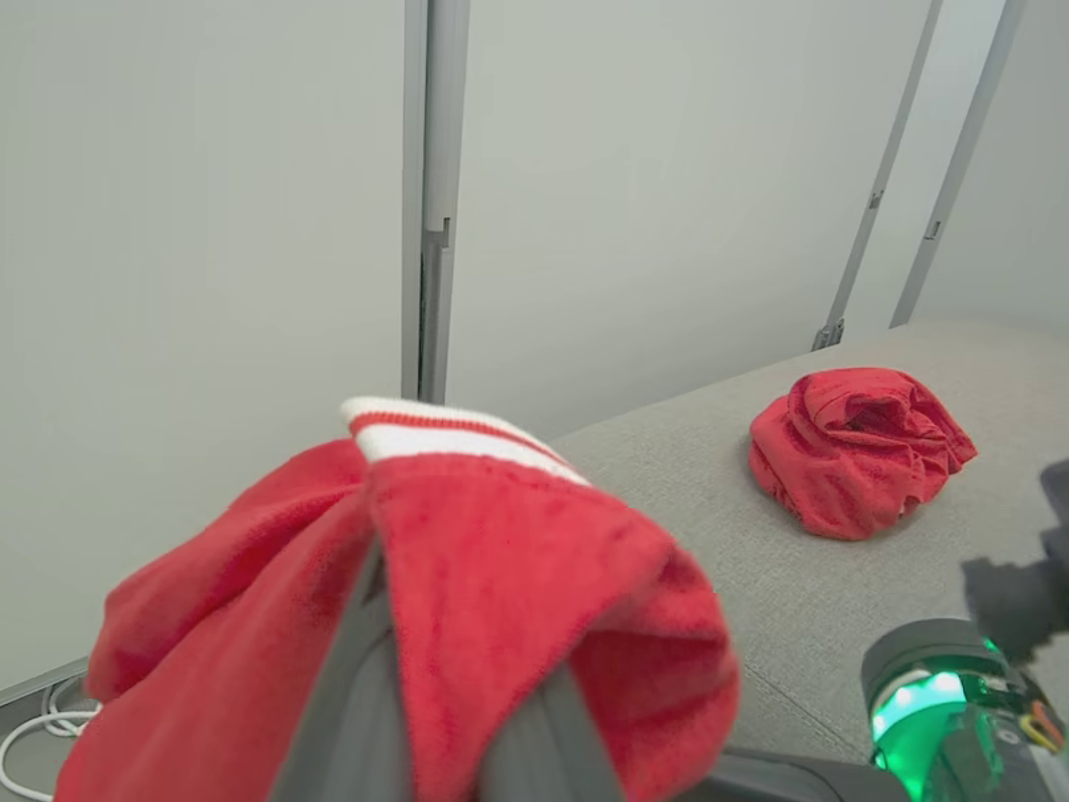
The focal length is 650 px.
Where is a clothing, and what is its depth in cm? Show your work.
Location: (861, 445)
Edge pixels: (787, 508), (925, 387)
Span in the image = sqrt((925 - 787)^2 + (508 - 387)^2) = 184 px
Actual span ≈ 13.6 cm
Depth = focal length * actual span / span in the image = 650 * 13.6 / 184 = 48.0 cm
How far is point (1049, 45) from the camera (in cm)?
103.2
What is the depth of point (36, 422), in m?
0.574
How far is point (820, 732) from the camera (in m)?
0.362
